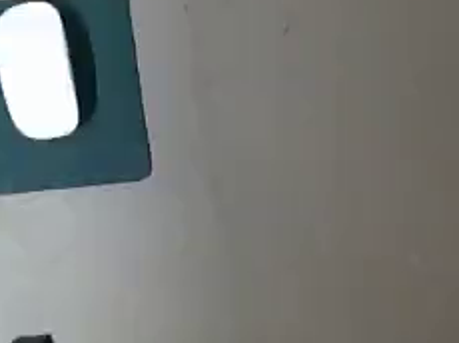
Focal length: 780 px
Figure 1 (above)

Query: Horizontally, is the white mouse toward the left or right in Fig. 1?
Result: left
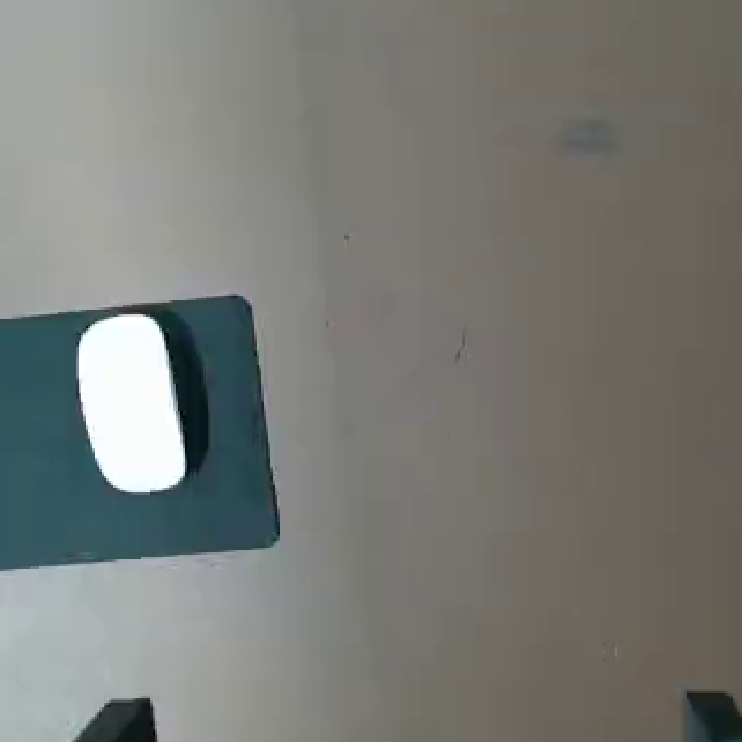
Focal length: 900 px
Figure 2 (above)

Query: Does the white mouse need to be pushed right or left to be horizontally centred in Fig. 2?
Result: right
